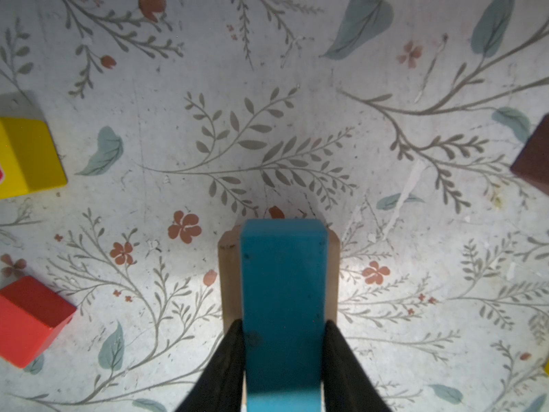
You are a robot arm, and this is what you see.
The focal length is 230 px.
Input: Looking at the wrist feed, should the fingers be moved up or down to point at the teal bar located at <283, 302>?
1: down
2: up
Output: 2
